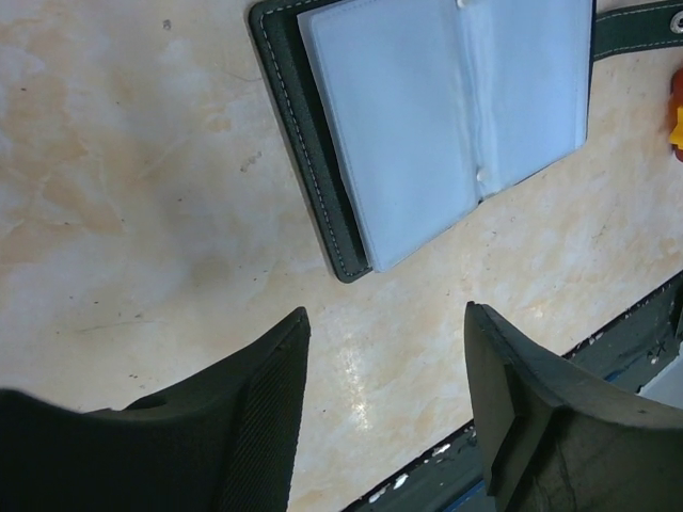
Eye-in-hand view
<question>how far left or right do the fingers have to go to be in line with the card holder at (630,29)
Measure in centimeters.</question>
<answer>11.4 right</answer>
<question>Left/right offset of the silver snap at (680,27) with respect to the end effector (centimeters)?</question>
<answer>13.7 right</answer>
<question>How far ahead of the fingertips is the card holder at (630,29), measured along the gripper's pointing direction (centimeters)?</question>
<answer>14.6</answer>
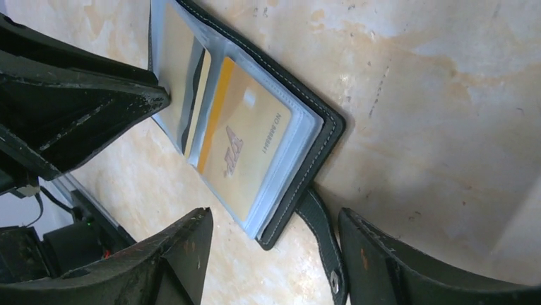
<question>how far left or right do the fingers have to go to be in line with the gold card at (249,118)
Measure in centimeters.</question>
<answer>1.3 left</answer>
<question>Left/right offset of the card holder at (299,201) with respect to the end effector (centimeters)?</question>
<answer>1.3 right</answer>
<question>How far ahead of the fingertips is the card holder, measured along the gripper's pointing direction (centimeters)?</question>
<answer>1.3</answer>
